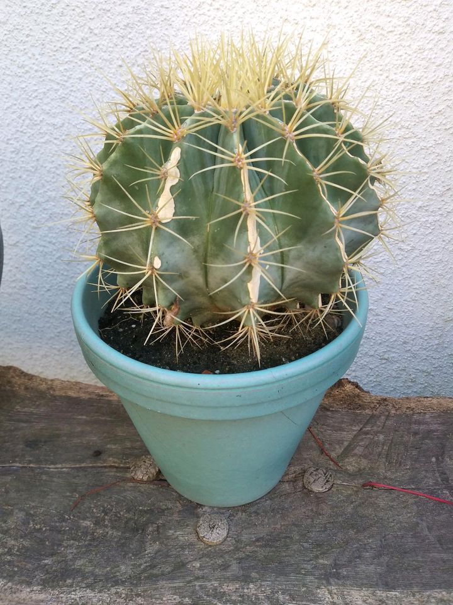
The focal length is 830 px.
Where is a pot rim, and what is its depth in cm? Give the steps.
Location: (217, 379)
Endpoints: (86, 346), (360, 336)
Apparent span = √((360 - 86)² + (346 - 336)²) = 274 px
Real span ≈ 18.6 cm
Distance from the camera = focal length · real span / apparent span = 830 · 18.6 / 274 = 56.3 cm
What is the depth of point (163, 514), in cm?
66.0
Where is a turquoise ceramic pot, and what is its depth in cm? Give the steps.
Location: (218, 409)
Endpoints: (92, 369), (308, 422)
Apparent span = √((308 - 92)² + (422 - 369)²) = 222 px
Real span ≈ 15.8 cm
Distance from the camera = focal length · real span / apparent span = 830 · 15.8 / 222 = 59.1 cm
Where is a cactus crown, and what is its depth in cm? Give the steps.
Location: (232, 190)
Endpoints: (83, 256), (375, 130)
Apparent span = √((375 - 83)² + (256 - 130)²) = 318 px
Real span ≈ 20.7 cm
Distance from the camera = focal length · real span / apparent span = 830 · 20.7 / 318 = 54.0 cm
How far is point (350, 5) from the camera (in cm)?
71.2
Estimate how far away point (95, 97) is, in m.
0.758
